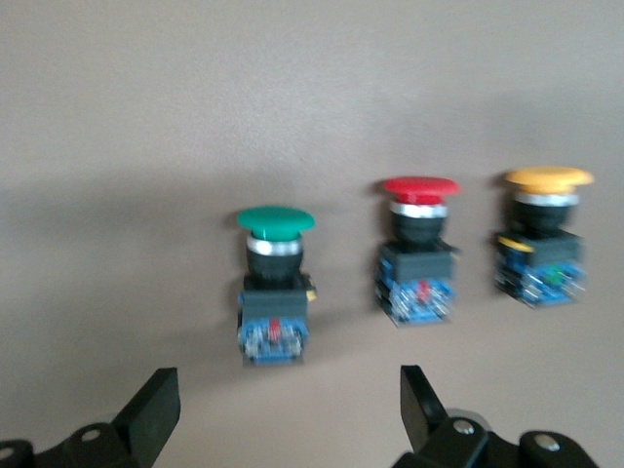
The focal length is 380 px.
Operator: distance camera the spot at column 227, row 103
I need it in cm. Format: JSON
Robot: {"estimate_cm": 18.8}
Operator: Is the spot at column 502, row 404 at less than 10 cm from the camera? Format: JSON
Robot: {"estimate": false}
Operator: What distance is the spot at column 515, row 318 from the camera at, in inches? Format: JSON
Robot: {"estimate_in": 9.8}
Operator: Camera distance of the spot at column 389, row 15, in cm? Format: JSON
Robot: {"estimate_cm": 19.4}
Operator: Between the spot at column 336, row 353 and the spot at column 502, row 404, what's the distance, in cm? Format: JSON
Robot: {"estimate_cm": 13.0}
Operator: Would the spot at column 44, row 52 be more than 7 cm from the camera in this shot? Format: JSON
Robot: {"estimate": true}
